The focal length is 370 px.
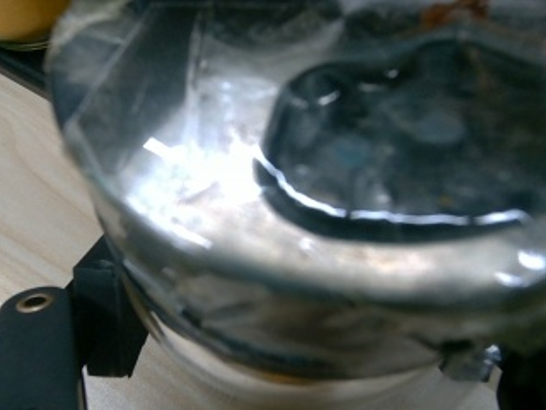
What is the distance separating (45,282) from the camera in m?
0.129

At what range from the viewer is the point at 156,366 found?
11.8cm

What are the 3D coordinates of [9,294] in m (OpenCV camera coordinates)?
(-0.096, 0.033, 0.126)

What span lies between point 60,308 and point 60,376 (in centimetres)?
1.5

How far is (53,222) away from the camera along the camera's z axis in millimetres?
143

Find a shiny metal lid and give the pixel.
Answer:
[325,171]

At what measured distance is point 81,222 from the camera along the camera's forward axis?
0.144 metres

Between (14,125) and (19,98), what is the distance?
0.020m

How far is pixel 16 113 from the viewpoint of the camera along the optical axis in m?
0.175

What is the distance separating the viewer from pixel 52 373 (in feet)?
0.160

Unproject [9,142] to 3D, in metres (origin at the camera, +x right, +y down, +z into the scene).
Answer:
(-0.125, -0.030, 0.165)

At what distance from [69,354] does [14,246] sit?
0.110 m

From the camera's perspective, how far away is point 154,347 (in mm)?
119

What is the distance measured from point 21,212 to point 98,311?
0.105 m

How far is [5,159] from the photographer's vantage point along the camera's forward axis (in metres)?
0.159
